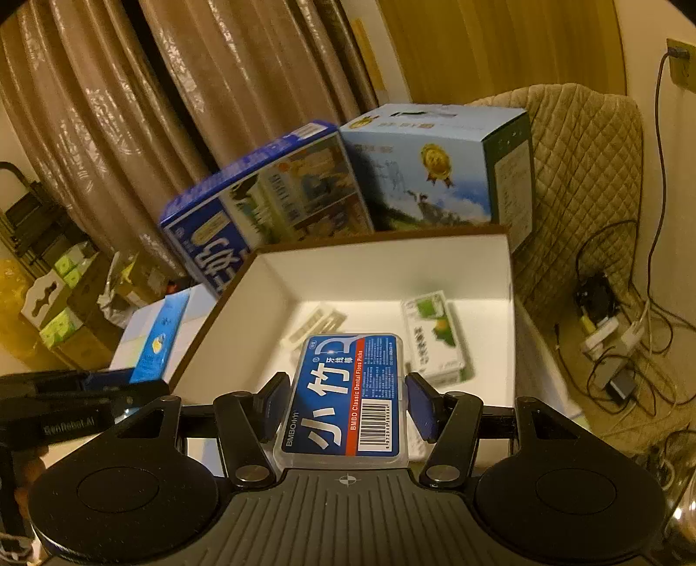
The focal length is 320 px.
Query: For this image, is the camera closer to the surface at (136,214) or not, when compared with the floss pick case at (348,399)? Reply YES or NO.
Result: NO
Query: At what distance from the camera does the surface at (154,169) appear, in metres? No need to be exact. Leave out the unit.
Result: 1.32
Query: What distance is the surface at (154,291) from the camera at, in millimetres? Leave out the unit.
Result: 1128
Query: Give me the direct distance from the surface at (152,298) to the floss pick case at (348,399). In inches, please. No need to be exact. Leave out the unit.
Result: 49
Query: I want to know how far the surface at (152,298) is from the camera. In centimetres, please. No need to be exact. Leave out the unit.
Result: 111
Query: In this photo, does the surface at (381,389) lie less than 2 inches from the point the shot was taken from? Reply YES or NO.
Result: NO
